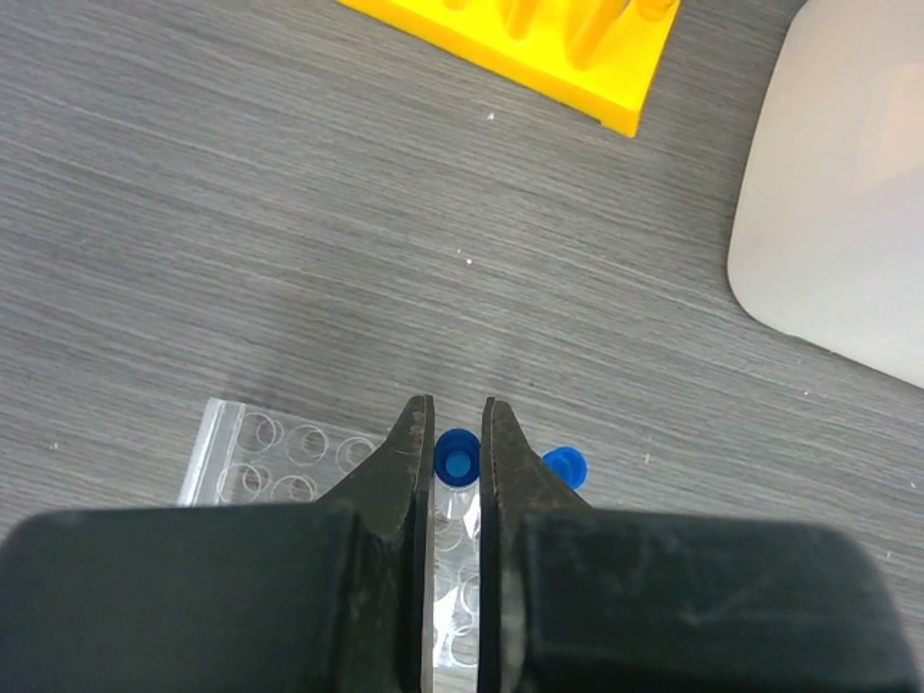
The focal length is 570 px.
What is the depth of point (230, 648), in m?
0.030
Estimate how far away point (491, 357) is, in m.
0.253
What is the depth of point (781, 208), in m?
0.237
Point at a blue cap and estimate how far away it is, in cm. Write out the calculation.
Location: (456, 451)
Edge pixels: (455, 485), (458, 429)
Apparent size = sqrt((458 - 455)^2 + (485 - 429)^2) = 56 px
Actual size ≈ 1.3 cm
Depth = focal length * actual size / apparent size = 570 * 1.3 / 56 = 13.2 cm
